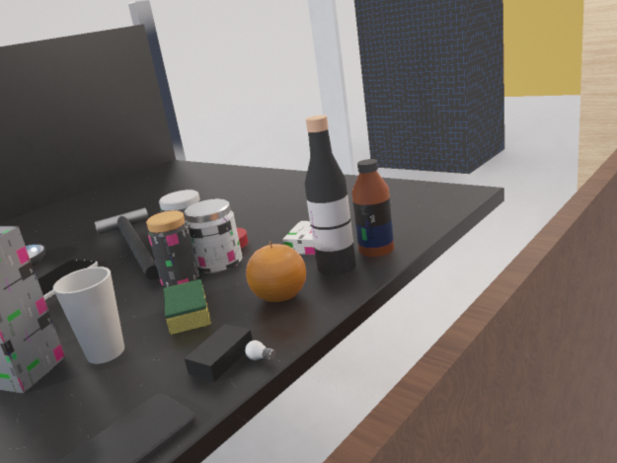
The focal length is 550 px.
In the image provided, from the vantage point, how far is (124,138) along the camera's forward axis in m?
1.568

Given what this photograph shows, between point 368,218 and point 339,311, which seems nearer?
point 339,311

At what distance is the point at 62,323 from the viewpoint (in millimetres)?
795

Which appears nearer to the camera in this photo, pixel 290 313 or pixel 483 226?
pixel 290 313

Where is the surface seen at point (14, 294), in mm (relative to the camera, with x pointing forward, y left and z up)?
(630, 349, -75)

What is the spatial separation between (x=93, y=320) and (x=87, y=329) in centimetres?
1.5

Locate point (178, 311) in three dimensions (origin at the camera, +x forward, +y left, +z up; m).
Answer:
(0.715, 0.172, -0.106)

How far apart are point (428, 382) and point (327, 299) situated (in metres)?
0.424

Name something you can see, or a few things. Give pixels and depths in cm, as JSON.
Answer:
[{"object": "bulb", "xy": [259, 350], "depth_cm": 63.3}, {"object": "hammer", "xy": [131, 238], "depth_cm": 102.0}, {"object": "cup", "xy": [92, 312], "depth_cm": 64.9}, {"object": "jar", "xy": [172, 248], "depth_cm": 81.9}]

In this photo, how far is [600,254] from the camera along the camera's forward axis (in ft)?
2.006

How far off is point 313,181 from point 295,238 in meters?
0.155

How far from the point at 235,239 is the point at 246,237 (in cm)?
9.4

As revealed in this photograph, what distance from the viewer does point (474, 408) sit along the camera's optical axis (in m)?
0.386

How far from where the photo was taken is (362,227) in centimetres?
84.7

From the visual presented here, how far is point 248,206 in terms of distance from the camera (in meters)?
1.171

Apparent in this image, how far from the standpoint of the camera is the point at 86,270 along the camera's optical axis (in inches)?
27.28

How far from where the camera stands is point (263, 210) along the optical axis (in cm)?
113.4

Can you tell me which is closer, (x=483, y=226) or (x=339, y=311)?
(x=339, y=311)
